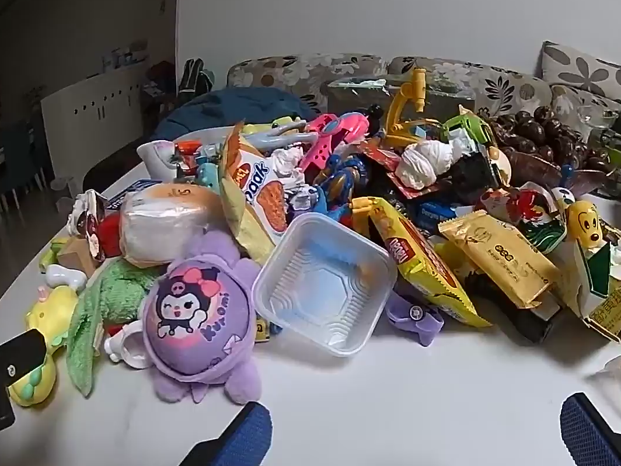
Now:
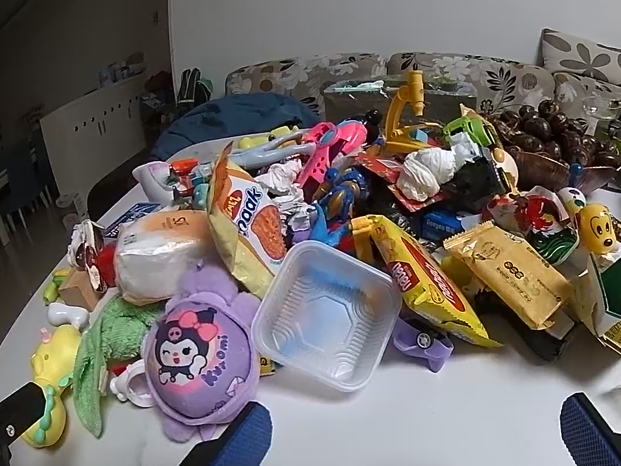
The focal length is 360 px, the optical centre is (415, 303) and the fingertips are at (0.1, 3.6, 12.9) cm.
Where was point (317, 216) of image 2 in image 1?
[318, 198]
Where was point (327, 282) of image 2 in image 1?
[325, 256]
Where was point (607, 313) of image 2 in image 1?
[591, 293]
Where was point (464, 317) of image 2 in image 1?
[455, 292]
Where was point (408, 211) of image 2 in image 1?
[405, 198]
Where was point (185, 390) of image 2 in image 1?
[182, 344]
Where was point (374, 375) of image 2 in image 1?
[367, 343]
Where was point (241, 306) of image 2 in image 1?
[243, 270]
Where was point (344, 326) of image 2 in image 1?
[340, 298]
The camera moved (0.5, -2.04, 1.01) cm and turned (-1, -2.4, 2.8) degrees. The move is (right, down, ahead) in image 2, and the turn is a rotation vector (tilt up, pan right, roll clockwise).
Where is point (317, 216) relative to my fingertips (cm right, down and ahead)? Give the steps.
In image 1: (318, 198)
Lens distortion: too large to triangulate
Depth ≈ 28.9 cm
Right of the camera ≈ -8.3 cm
Down from the camera ≈ -7.3 cm
From the fingertips = (right, down, depth) - fingertips = (-8.3, -7.3, 28.9) - (0.1, 3.6, 12.9) = (-8.4, -10.9, 16.0) cm
Between the fingers? no
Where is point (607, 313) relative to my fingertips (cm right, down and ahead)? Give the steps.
In image 1: (591, 293)
Lens distortion: too large to triangulate
Depth ≈ 18.0 cm
Right of the camera ≈ 10.7 cm
Down from the camera ≈ 0.6 cm
From the fingertips = (right, down, depth) - fingertips = (10.7, 0.6, 18.0) - (0.1, 3.6, 12.9) = (10.6, -3.0, 5.1) cm
Between the fingers? no
